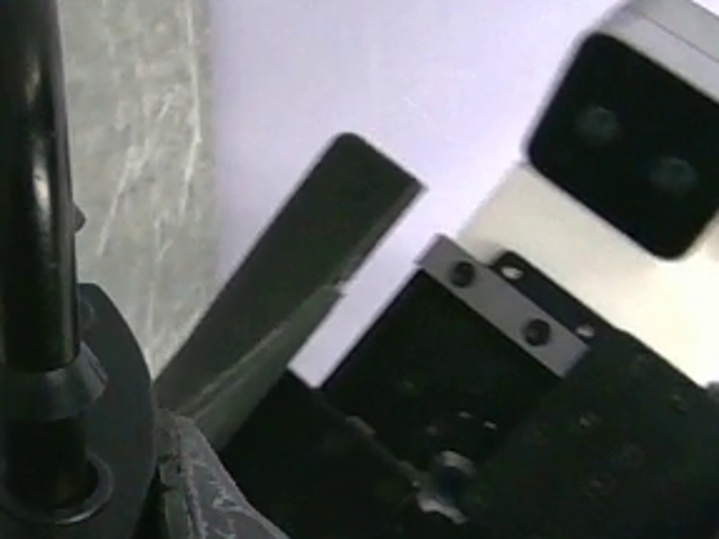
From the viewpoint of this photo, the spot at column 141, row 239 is 0.690 meters away.
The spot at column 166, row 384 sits 0.204 meters from the camera.
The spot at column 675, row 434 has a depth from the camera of 0.225 meters.
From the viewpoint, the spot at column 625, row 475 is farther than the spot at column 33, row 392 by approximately 0.127 meters.
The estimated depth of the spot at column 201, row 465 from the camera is 0.117 meters.
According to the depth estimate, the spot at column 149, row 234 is 0.701 meters from the camera.
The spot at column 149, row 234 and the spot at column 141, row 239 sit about 0.012 meters from each other.
